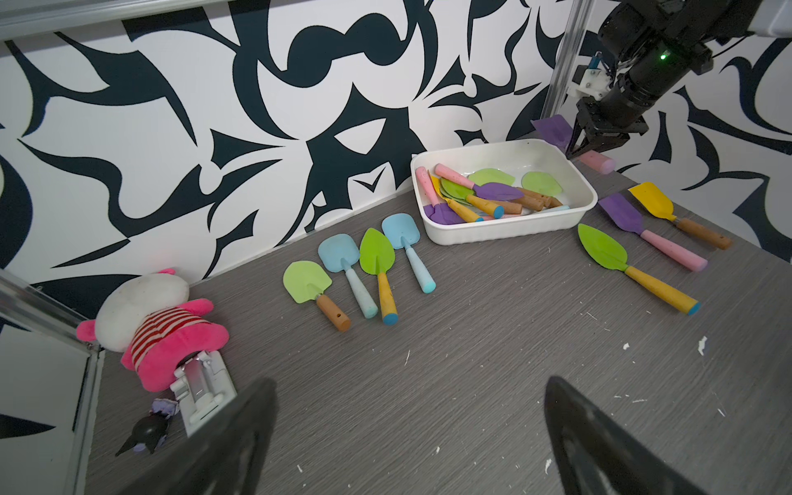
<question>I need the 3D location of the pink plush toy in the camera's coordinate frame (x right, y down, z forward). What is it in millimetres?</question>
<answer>(-368, 119, 400)</answer>
